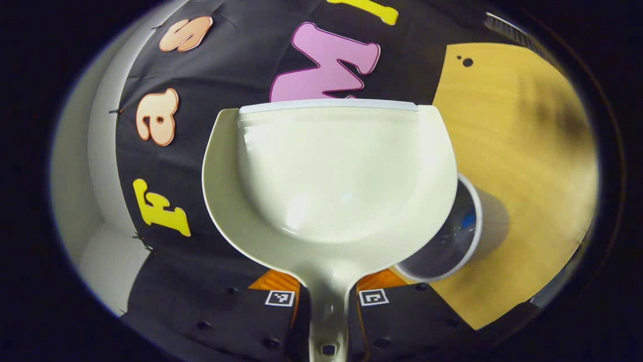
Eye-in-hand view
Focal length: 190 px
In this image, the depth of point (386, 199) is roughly 13.7 centimeters.
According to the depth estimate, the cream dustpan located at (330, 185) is 14.2 centimeters from the camera.
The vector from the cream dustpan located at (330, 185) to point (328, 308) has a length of 10.1 centimeters.
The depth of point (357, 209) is 13.9 centimeters.
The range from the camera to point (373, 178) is 14.0 centimeters.
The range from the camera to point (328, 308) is 9.0 centimeters.
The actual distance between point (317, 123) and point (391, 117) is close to 6.2 centimeters.
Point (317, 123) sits 14.2 centimeters from the camera.
